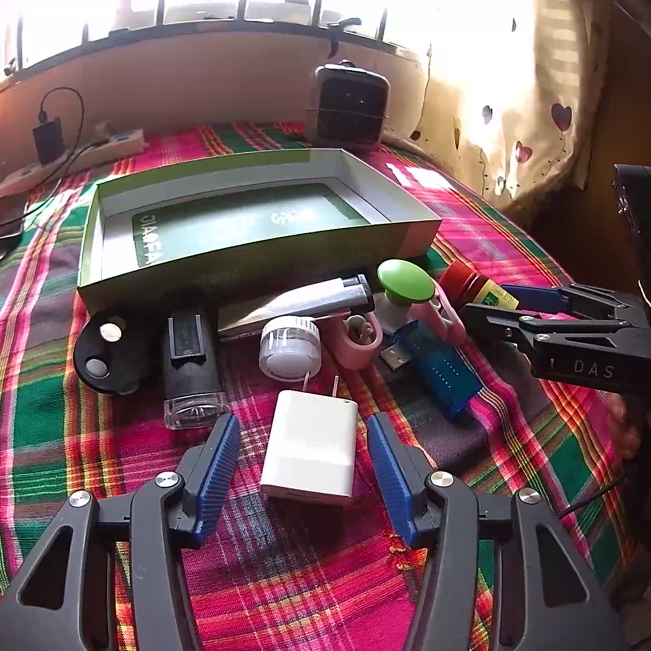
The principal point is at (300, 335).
If the camera's axes are x right, y down, z forward, what are the coordinates of the white charger relative to the camera, in metres? (0.003, 0.039, 0.106)
